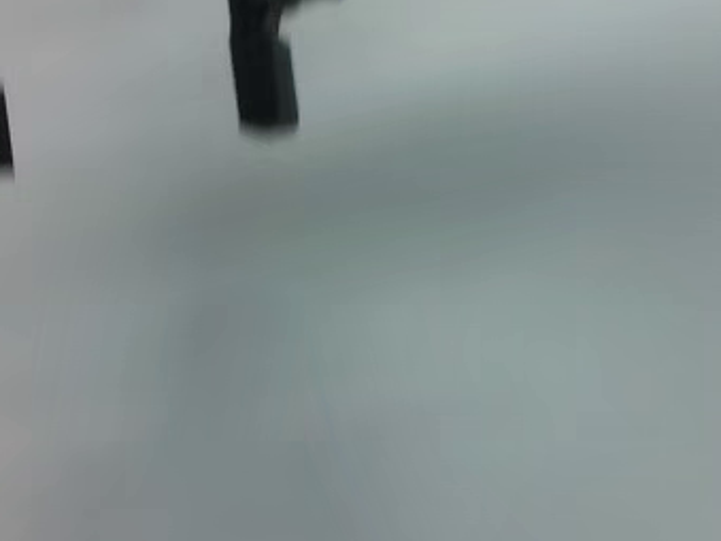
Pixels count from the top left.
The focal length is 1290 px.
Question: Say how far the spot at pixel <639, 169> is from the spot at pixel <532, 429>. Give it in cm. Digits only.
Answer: 8.4

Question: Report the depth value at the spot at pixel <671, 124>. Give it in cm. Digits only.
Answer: 36.4

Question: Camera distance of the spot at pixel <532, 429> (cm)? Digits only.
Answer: 31.5

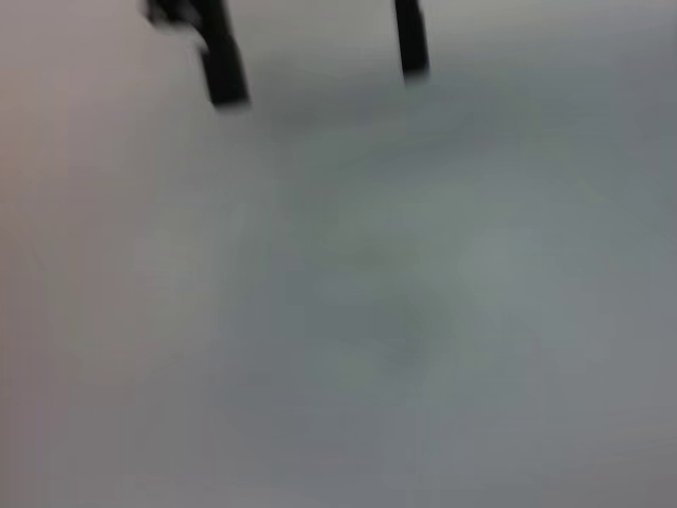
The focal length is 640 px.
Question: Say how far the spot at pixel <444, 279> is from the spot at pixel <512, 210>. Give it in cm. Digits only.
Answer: 4.8

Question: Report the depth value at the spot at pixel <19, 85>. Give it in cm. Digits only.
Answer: 33.4

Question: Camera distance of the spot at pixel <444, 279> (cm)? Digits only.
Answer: 28.7

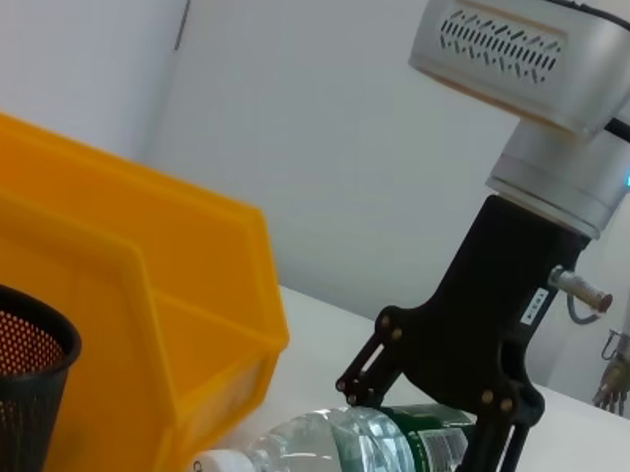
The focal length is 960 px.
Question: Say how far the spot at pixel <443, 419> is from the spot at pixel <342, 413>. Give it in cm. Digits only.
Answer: 5.7

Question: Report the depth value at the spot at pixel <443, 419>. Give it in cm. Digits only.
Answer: 46.9

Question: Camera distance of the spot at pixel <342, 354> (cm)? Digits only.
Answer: 69.6

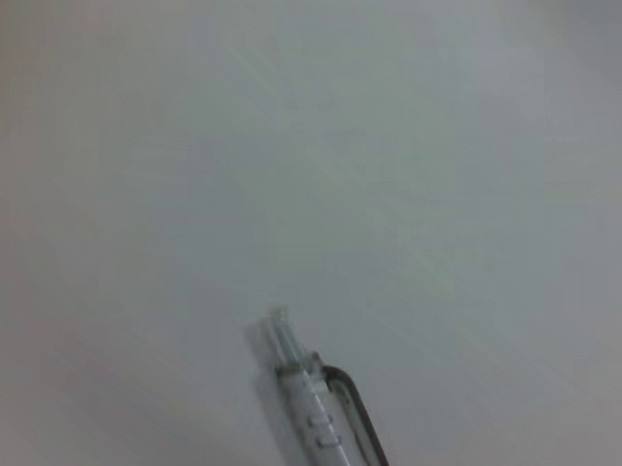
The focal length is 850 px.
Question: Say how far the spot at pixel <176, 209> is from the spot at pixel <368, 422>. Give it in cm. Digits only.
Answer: 6.7

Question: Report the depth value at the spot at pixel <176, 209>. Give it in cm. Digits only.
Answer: 19.9

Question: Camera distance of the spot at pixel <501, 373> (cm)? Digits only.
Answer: 21.6

